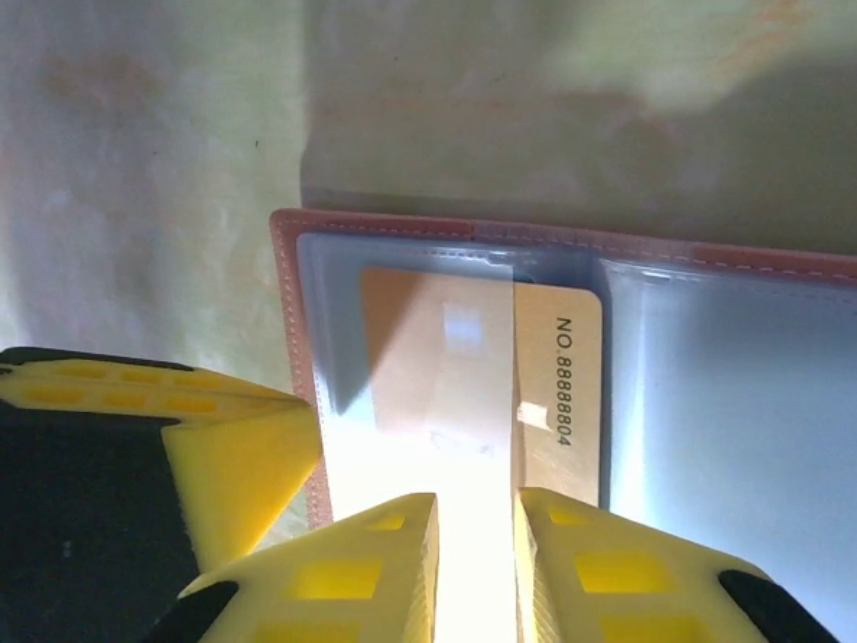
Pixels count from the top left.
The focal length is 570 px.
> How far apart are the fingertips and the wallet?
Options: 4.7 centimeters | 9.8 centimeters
4.7 centimeters
